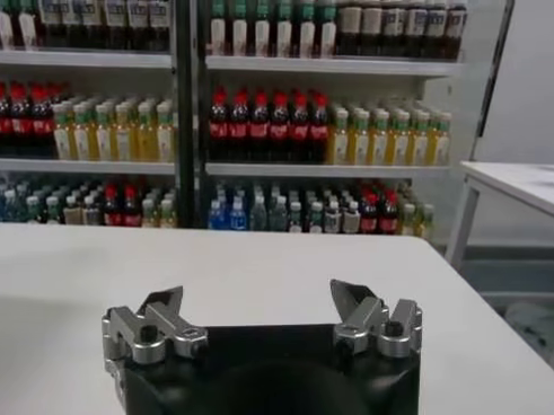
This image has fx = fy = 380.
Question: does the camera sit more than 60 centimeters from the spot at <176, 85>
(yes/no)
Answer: yes

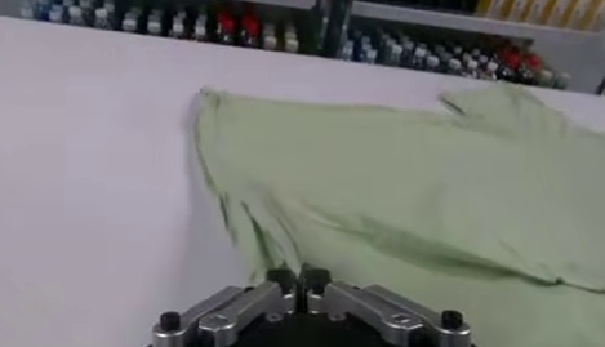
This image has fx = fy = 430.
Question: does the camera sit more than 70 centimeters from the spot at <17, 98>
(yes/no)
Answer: no

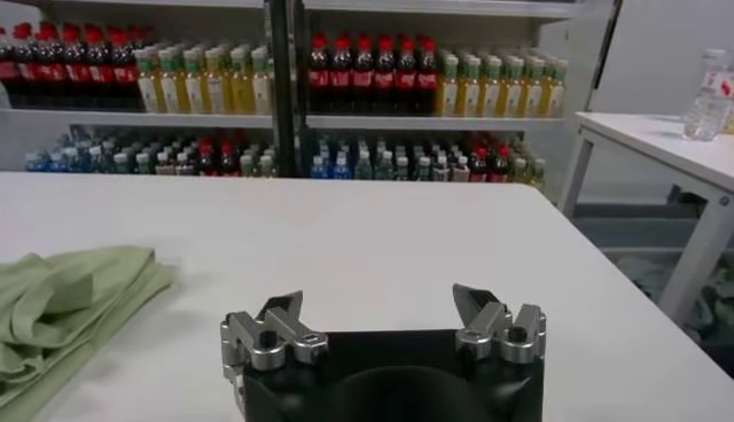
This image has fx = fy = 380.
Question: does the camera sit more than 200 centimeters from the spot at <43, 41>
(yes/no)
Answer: no

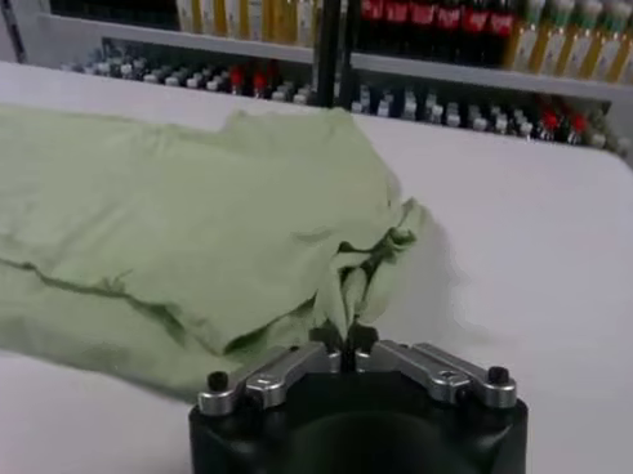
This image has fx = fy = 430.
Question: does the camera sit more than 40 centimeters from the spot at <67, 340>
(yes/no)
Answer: no

